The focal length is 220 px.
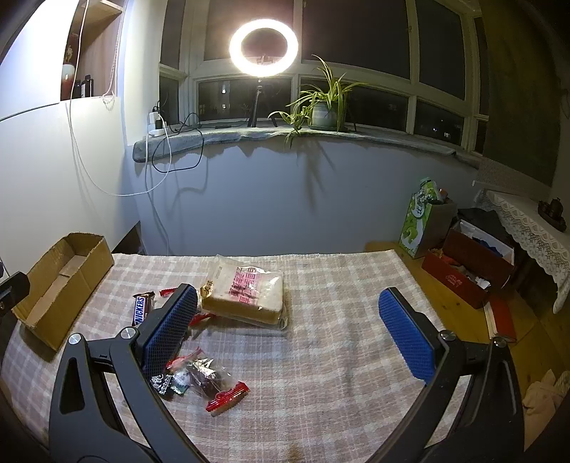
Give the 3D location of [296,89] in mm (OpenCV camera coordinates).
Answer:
(61, -869, 1212)

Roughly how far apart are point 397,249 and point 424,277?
0.618 feet

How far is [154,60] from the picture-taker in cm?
64.7

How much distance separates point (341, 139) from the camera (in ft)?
2.244

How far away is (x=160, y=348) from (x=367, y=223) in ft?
2.831

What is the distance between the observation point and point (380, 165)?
2.394 ft

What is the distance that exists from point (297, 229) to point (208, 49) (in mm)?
1304

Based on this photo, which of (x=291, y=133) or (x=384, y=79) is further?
(x=384, y=79)

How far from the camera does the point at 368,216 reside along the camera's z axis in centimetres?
82.5

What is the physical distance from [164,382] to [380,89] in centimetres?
175.3

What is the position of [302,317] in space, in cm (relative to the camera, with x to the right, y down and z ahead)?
(2.2, 12.9, 28.8)

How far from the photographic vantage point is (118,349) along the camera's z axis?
50 mm

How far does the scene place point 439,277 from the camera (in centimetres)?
65.1

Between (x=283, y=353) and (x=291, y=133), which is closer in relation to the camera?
(x=283, y=353)

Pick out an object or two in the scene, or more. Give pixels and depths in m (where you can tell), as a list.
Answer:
- bagged sandwich bread [246, 294]: 0.270 m
- green paper bag [419, 223]: 0.741 m
- potted plant [322, 107]: 0.632 m
- red box [472, 267]: 0.571 m
- clear red-ended wrapper [210, 379]
- ring light [264, 46]

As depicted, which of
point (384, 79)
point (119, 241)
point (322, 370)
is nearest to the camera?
point (322, 370)

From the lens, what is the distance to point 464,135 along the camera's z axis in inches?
53.19

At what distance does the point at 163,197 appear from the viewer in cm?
74.0
